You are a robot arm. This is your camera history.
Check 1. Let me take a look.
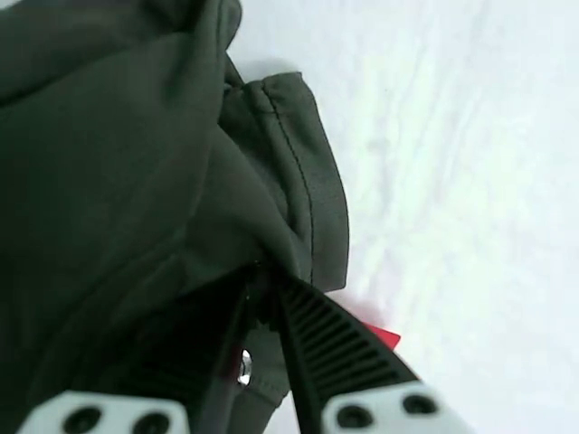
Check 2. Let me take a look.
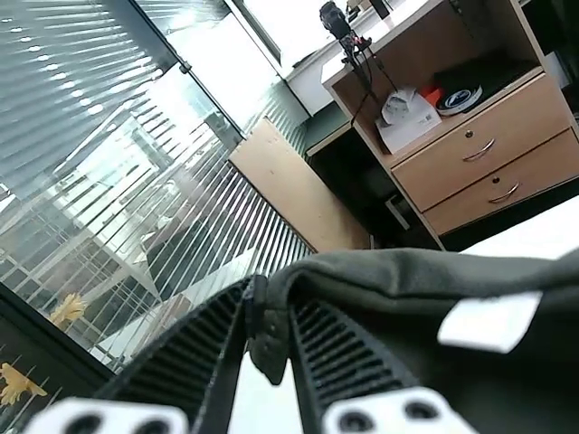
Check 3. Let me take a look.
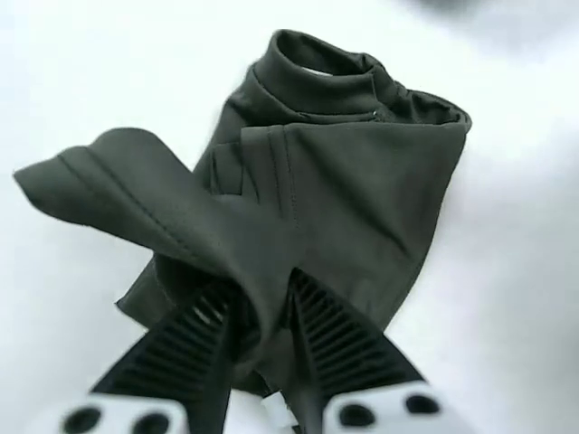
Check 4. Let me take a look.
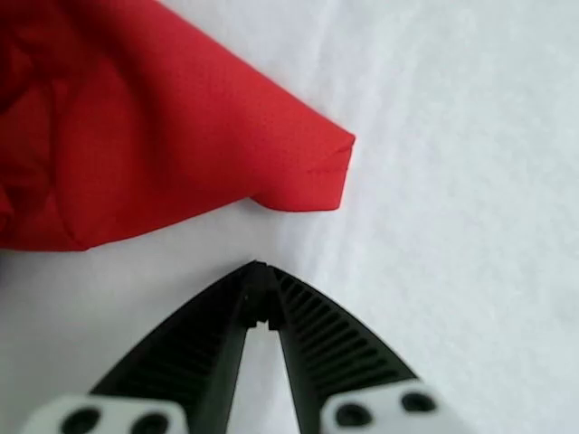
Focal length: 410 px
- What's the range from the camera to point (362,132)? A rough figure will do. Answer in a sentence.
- The camera depth at point (362,132) is 119 millimeters.
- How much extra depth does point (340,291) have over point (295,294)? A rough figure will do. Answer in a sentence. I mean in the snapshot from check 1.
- Point (340,291) is farther from the camera than point (295,294) by 52 millimeters.
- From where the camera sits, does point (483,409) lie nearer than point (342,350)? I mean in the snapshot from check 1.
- no
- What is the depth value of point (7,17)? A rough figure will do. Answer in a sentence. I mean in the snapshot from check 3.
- Looking through the camera, point (7,17) is about 239 millimeters away.
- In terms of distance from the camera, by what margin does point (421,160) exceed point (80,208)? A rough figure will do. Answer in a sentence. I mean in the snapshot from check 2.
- Relative to the camera, point (421,160) is deeper than point (80,208) by 651 millimeters.
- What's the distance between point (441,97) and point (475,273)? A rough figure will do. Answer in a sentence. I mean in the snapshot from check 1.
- Point (441,97) and point (475,273) are 71 millimeters apart.
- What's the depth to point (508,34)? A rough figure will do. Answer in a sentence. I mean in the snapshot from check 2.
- From the lens, point (508,34) is about 1512 millimeters away.
